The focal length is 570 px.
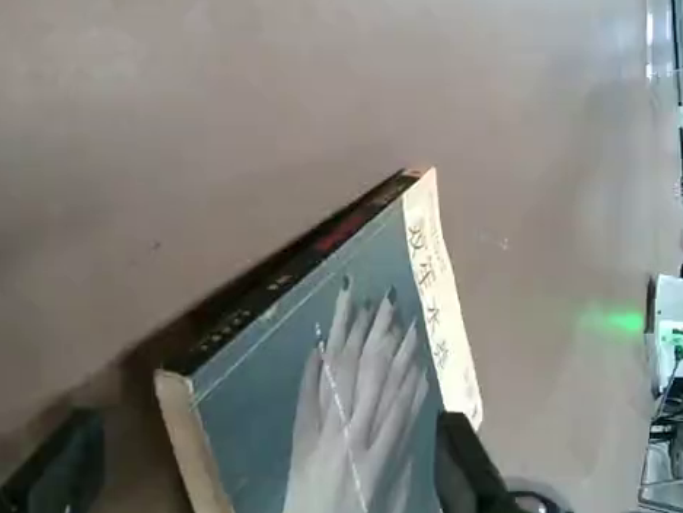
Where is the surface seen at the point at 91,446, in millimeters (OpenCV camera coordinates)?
(-59, 45, 130)

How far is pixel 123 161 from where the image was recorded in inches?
6.64

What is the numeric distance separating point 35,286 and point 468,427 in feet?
0.381

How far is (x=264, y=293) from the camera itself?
18.7cm

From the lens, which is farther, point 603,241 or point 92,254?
point 603,241

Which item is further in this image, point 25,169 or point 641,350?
point 641,350

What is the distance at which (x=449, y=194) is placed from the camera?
36.6 centimetres

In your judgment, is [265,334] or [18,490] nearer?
[18,490]

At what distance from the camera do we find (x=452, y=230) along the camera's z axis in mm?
370

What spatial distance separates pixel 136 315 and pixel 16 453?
0.050m

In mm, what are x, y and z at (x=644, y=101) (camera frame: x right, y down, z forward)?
(575, -296, 1102)

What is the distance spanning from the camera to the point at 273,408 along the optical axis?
0.590 ft

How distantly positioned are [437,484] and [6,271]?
12.2 cm

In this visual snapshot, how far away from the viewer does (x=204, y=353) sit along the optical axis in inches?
6.20

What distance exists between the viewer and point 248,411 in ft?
0.553

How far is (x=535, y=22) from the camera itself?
52.4 cm

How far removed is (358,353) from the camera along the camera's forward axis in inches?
9.19

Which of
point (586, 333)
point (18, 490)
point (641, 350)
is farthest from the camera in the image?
point (641, 350)

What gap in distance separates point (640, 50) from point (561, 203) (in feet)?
2.121

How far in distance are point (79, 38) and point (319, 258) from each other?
0.108 metres

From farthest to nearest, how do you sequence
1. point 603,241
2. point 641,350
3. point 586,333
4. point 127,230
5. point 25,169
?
point 641,350 → point 603,241 → point 586,333 → point 127,230 → point 25,169

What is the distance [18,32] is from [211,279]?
0.098 metres

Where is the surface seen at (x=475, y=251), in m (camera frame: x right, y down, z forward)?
(0.093, -0.004, 0.402)
